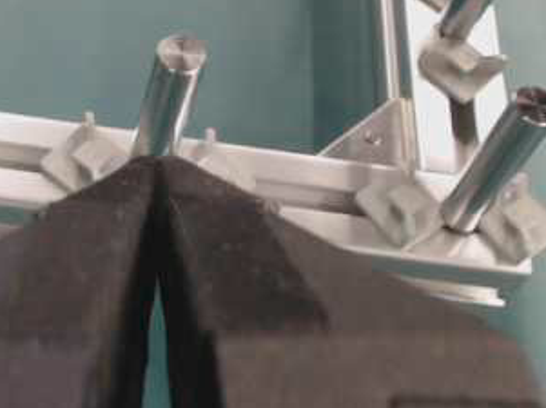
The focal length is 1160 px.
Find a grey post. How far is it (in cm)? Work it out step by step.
Position in the image: (171, 89)
Edge pixels: (146, 92), (190, 103)
Span in pixels = √((190 − 146)² + (103 − 92)²) = 45 px
True span ≈ 1.1 cm
Depth = focal length × true span / span in pixels = 1160 × 1.1 / 45 = 28.4 cm
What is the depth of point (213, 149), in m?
0.318
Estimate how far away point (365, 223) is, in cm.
31.4
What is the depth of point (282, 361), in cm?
7.7
